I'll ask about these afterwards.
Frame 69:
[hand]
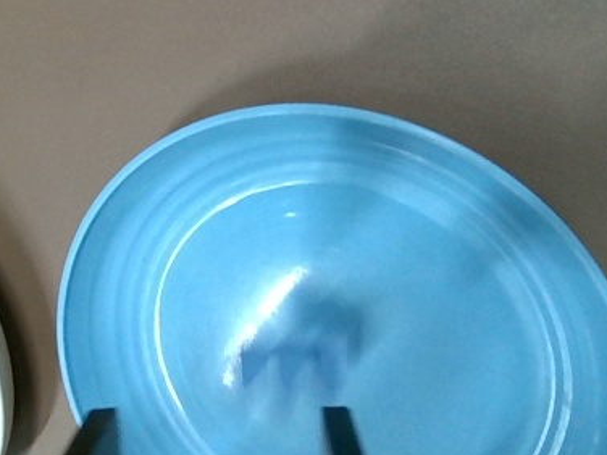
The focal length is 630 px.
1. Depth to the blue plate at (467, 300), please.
I'd say 211mm.
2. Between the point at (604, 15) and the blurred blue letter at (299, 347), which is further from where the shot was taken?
The farther one is the blurred blue letter at (299, 347).
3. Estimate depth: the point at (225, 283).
Roughly 232mm.
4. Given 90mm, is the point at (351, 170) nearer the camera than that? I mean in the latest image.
No
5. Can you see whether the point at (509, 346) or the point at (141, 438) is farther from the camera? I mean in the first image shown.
The point at (141, 438) is farther.
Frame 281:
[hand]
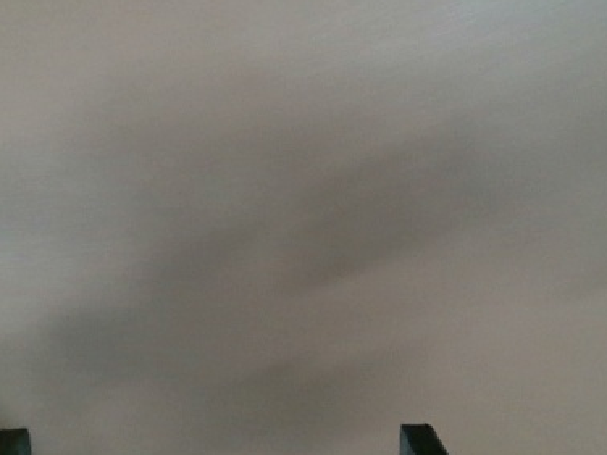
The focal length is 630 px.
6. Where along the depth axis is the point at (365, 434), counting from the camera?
The camera is 233mm from the point at (365, 434).
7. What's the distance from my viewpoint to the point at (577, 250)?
210mm or so.
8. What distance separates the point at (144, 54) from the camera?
The depth is 207mm.
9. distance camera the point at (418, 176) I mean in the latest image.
The point at (418, 176) sits about 209mm away.
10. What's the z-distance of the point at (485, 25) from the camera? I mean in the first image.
Around 188mm.
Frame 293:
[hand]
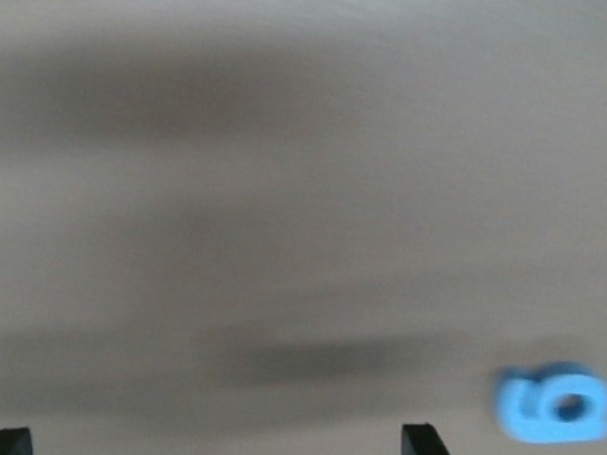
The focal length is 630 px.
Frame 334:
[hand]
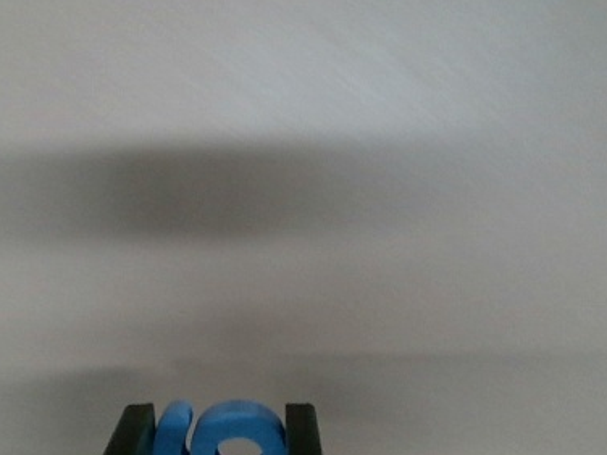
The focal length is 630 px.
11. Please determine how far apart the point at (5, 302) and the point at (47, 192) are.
I'd say 37mm.
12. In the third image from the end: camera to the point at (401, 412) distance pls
Around 230mm.
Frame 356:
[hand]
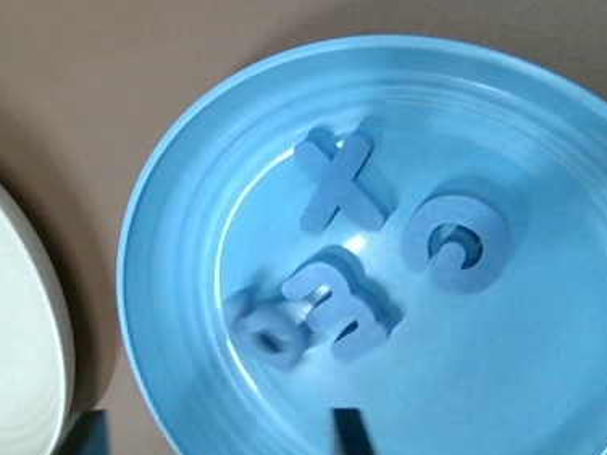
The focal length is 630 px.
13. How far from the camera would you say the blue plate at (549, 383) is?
Close to 207mm.
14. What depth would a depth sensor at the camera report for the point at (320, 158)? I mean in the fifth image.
I'd say 201mm.
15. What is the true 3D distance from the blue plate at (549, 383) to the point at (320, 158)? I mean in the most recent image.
About 103mm, straight-line.
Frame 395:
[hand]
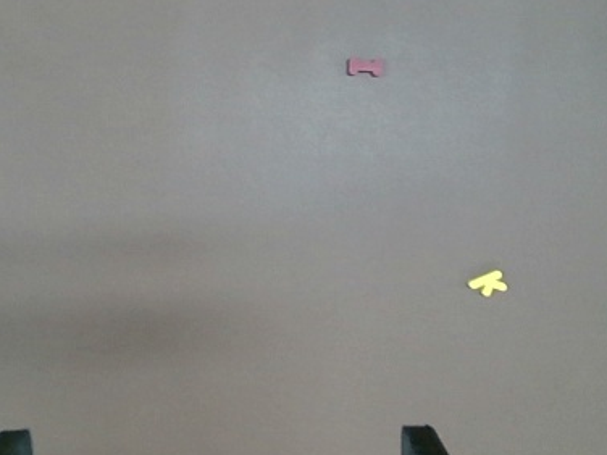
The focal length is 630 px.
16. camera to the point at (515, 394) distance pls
Close to 662mm.
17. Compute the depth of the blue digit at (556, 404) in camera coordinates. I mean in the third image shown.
It's 213mm away.
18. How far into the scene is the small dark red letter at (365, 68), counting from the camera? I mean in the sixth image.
Maybe 603mm.
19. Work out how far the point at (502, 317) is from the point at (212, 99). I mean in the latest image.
~365mm
